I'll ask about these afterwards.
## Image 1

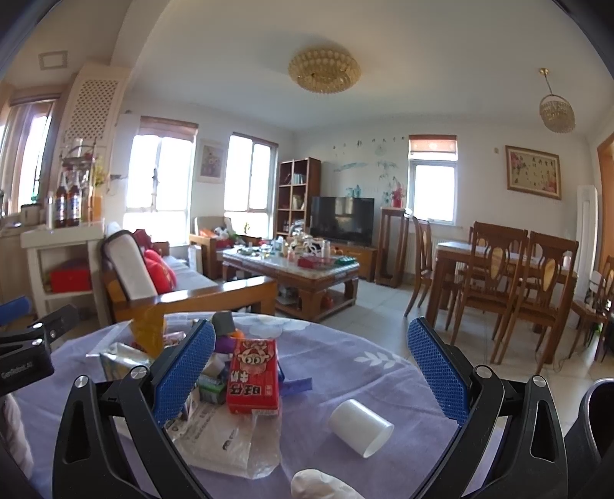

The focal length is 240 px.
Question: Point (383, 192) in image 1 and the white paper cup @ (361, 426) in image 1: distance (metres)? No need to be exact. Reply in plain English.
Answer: Point (383, 192) in image 1 and the white paper cup @ (361, 426) in image 1 sit about 4.0 meters from each other.

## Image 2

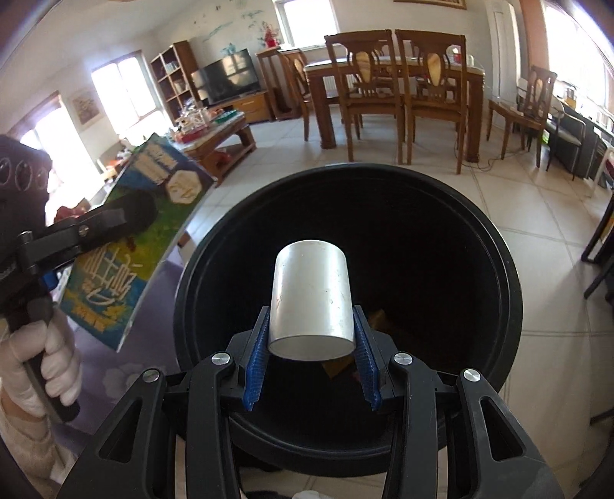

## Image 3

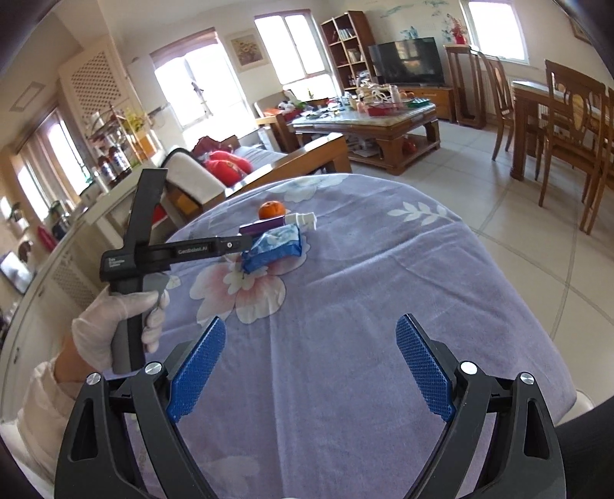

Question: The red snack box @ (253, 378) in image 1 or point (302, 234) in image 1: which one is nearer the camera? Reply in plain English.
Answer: Between the red snack box @ (253, 378) in image 1 and point (302, 234) in image 1, the one that comes first in depth is the red snack box @ (253, 378) in image 1.

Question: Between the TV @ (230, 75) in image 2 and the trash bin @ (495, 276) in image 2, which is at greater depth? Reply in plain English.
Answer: Comparing the trash bin @ (495, 276) in image 2 and the TV @ (230, 75) in image 2, the more distant object is the TV.

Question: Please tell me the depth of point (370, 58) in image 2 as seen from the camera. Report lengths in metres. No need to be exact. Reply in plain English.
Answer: The distance from the camera to point (370, 58) in image 2 is 1.1 meters.

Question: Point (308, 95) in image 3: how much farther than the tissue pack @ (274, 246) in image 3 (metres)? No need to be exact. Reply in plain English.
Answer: The camera's distance to point (308, 95) in image 3 is greater than its distance to the tissue pack @ (274, 246) in image 3 by 3.1 meters.

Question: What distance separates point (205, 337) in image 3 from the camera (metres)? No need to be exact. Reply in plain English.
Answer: From where the picture was taken, point (205, 337) in image 3 is about 0.1 meters away.

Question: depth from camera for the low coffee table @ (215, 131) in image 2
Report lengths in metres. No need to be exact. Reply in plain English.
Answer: The scene depth at the low coffee table @ (215, 131) in image 2 is 1.8 meters.

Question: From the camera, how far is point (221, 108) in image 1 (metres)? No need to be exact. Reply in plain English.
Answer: The camera sees point (221, 108) in image 1 at a depth of 3.3 meters.

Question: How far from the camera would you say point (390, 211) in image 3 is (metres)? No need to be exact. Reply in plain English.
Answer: The camera sees point (390, 211) in image 3 at a depth of 0.3 meters.

